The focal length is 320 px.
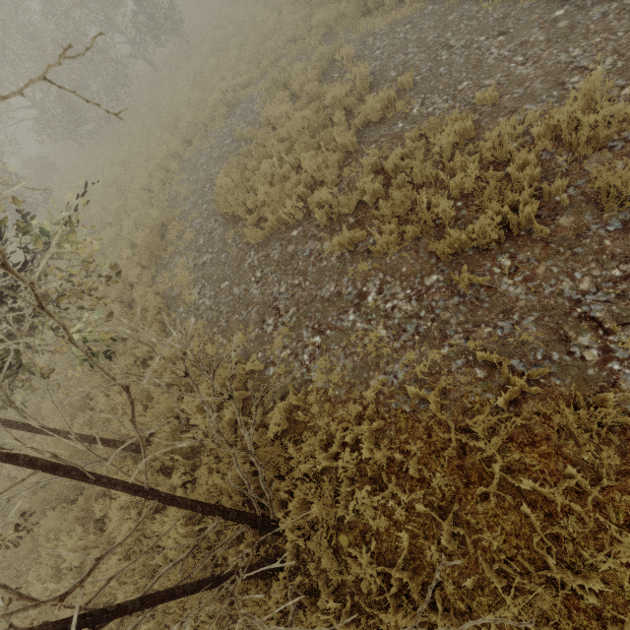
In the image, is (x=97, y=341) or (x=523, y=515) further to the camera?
(x=97, y=341)

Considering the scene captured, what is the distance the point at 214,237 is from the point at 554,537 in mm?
9251

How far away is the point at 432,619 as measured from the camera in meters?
3.11

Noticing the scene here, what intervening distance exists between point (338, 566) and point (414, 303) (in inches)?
148

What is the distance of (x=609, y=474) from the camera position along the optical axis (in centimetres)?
320

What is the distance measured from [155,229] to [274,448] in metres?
8.97

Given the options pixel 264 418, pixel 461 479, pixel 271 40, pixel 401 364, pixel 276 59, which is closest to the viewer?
pixel 461 479

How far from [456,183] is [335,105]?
5119mm

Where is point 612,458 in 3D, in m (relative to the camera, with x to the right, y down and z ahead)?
(2.97, 1.43, 3.15)

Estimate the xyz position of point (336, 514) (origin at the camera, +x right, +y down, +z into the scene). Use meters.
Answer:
(0.28, 2.64, 4.17)

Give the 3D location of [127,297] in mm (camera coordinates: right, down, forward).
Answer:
(-5860, -538, 9844)

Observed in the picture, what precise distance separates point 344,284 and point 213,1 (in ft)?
105

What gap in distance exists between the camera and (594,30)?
231 inches

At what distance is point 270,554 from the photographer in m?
4.45

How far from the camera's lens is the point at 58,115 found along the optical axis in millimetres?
19219

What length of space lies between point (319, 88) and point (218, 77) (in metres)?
8.05

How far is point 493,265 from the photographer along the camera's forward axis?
477 cm

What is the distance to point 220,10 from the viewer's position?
2125 centimetres

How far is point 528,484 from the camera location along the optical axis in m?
3.29

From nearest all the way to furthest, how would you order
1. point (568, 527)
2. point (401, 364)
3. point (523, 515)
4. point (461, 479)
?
point (568, 527)
point (523, 515)
point (461, 479)
point (401, 364)

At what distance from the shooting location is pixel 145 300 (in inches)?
355

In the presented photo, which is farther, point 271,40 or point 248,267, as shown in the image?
point 271,40

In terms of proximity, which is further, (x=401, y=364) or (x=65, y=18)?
(x=65, y=18)
